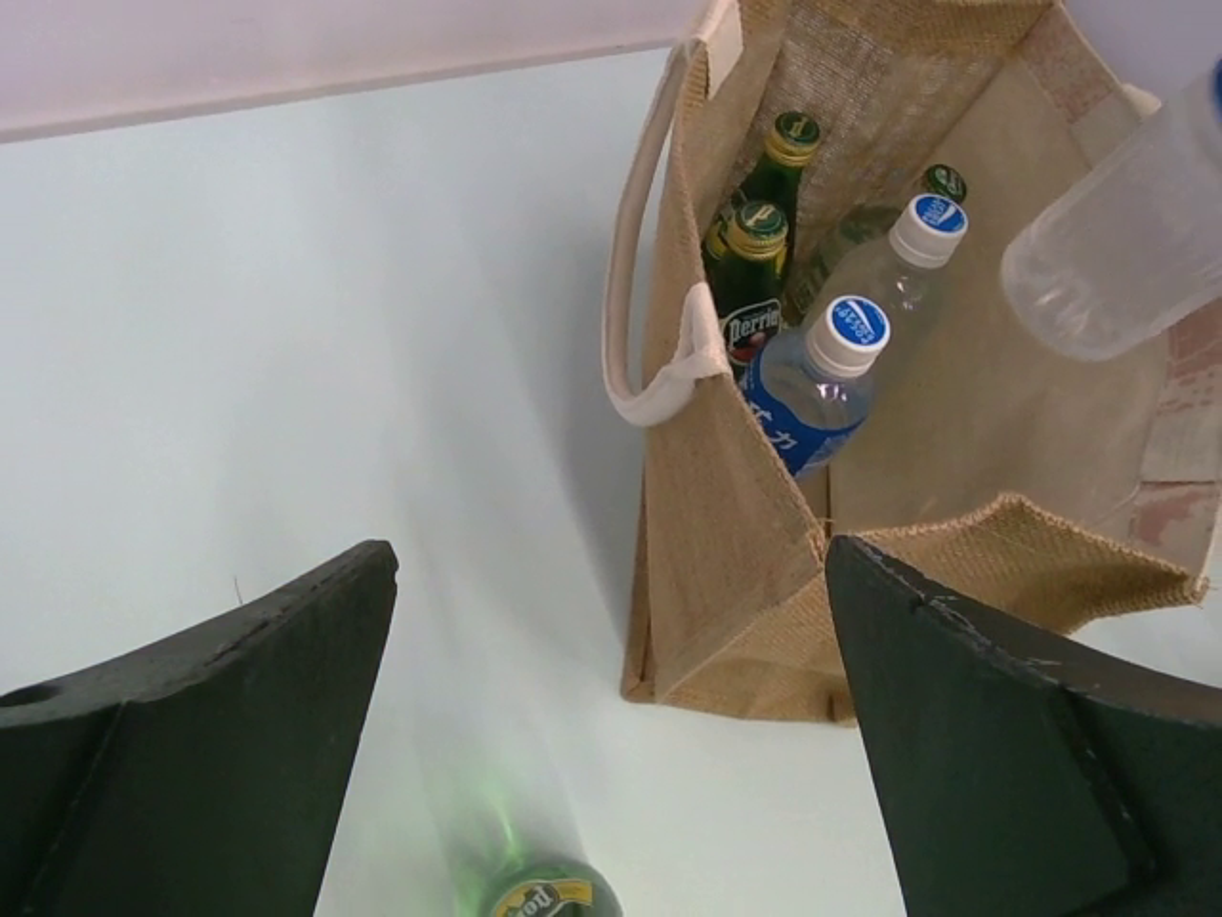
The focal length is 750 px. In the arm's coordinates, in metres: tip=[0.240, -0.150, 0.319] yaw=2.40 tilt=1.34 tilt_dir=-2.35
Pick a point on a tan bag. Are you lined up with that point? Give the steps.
Tan bag: at (1045, 482)
Where the gripper would land if it went straight down: (533, 734)
Offset right in the image ~ 0.227 m
Offset up in the image ~ 0.094 m
Image right, in the arm's axes = (cos(yaw), sin(yaw)) = (cos(2.40), sin(2.40)) = (-0.737, 0.675)
Image up, in the arm's axes = (-sin(yaw), cos(yaw)) = (-0.675, -0.737)
Move = offset right * image right + offset up * image up = 0.227 * (-0.737, 0.675) + 0.094 * (-0.675, -0.737) = (-0.231, 0.084) m
Goal = tip + move = (0.240, -0.150) + (-0.231, 0.084) = (0.009, -0.066) m
Length of the move = sqrt((-0.231)**2 + 0.084**2) = 0.246 m
Lined up (within 0.02 m)? 0.246 >= 0.02, so no
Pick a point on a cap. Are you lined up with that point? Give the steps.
Cap: at (930, 228)
Where the gripper would land if it went straight down: (533, 734)
Offset right in the image ~ 0.169 m
Offset up in the image ~ 0.204 m
Image right, in the arm's axes = (cos(yaw), sin(yaw)) = (cos(2.40), sin(2.40)) = (-0.737, 0.675)
Image up, in the arm's axes = (-sin(yaw), cos(yaw)) = (-0.675, -0.737)
Move = offset right * image right + offset up * image up = 0.169 * (-0.737, 0.675) + 0.204 * (-0.675, -0.737) = (-0.262, -0.036) m
Goal = tip + move = (0.240, -0.150) + (-0.262, -0.036) = (-0.022, -0.186) m
Length of the move = sqrt((-0.262)**2 + (-0.036)**2) = 0.264 m
Lined up (within 0.02 m)? 0.264 >= 0.02, so no
